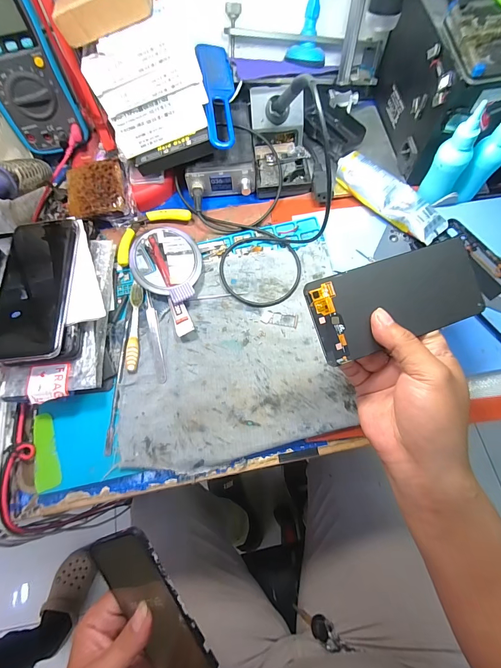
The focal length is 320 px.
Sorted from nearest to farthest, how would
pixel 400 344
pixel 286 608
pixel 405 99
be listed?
pixel 400 344 → pixel 405 99 → pixel 286 608

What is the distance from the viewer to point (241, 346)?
350 mm

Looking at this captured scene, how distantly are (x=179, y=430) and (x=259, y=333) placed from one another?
5.17 inches

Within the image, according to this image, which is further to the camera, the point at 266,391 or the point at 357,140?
the point at 357,140

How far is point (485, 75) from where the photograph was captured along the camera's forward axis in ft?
0.95

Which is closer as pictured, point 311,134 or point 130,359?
point 130,359

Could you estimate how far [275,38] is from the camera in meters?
0.43

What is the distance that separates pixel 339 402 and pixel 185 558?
370 mm

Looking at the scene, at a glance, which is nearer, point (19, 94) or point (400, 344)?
point (400, 344)

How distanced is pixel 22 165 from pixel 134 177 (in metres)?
0.12

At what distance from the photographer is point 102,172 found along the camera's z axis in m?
0.39

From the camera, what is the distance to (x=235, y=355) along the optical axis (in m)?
0.35

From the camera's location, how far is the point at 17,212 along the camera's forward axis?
37.8cm

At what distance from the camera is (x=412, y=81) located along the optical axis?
0.38m

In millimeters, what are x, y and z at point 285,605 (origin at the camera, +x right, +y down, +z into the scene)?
(57, 441, 517)

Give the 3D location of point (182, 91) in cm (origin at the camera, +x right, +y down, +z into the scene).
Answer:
(-7.3, -26.2, 34.4)

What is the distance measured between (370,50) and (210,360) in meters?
0.50

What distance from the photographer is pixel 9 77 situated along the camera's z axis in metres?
0.36

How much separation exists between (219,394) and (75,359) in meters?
0.15

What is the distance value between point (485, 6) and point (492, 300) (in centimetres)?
29.7

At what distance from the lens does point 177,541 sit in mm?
504

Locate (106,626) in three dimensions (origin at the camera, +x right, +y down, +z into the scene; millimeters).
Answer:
(-125, 255, 277)

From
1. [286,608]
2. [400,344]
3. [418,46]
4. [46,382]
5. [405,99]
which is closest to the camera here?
[400,344]
